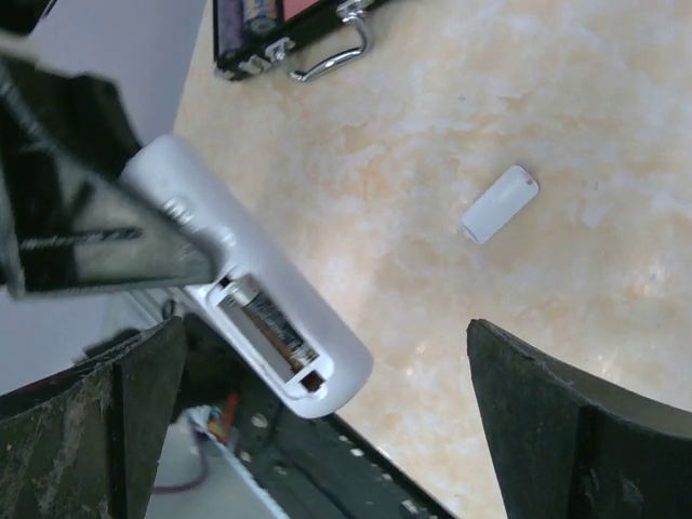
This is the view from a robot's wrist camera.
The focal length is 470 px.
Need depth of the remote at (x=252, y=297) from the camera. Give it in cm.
roughly 19.6 cm
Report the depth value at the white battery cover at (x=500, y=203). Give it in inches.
roughly 13.6 in
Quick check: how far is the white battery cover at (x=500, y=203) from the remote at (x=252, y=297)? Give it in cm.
roughly 22.1 cm
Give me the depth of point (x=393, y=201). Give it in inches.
roughly 16.1 in
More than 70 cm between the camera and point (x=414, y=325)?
nope
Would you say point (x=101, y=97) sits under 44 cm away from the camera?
yep
